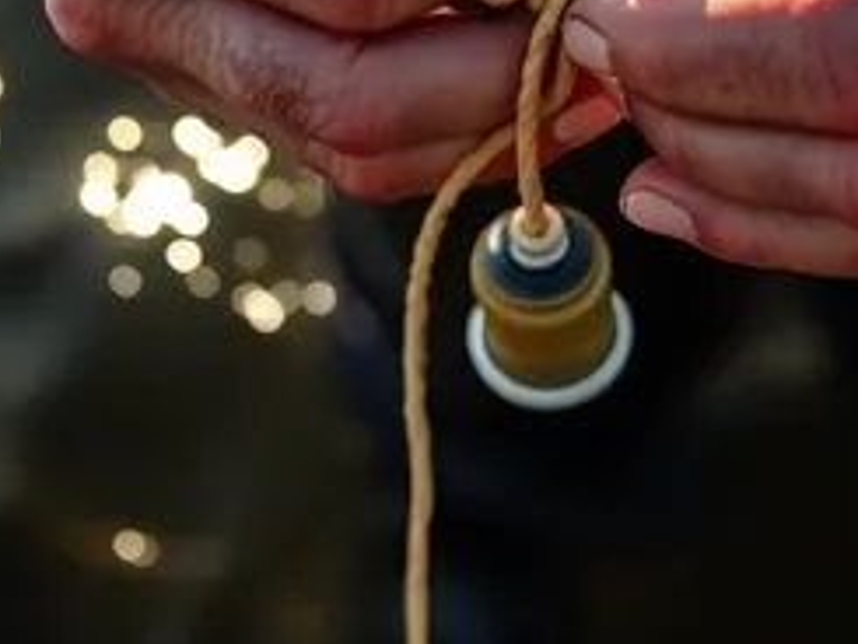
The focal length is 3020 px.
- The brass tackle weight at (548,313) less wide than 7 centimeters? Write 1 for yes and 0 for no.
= 1
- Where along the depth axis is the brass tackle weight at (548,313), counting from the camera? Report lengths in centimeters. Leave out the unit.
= 59.6
